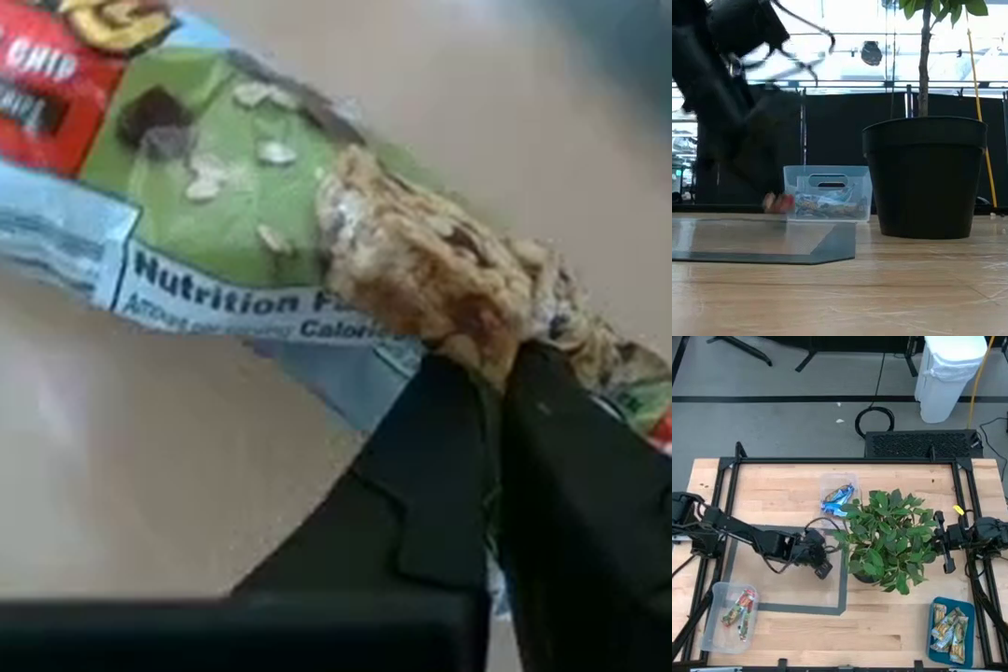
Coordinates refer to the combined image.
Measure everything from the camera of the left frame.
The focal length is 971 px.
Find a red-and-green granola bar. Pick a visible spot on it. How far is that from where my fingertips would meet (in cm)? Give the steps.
Where the fingertips would meet: at (471, 382), depth: about 11.0 cm
Red-and-green granola bar: at (61, 145), depth: about 10.1 cm
Ahead = object depth - fingertip depth = 10.1 - 11.0 = -0.9 cm
Right of the fingertips: about -4.4 cm
Down from the fingertips: about -2.6 cm
Distance = sqrt(ahead^2 + right^2 + down^2) = sqrt((-0.9)^2 + (-4.4)^2 + (-2.6)^2) = 5.2 cm
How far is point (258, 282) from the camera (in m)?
0.10
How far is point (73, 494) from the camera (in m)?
0.13
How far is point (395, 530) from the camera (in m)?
0.07
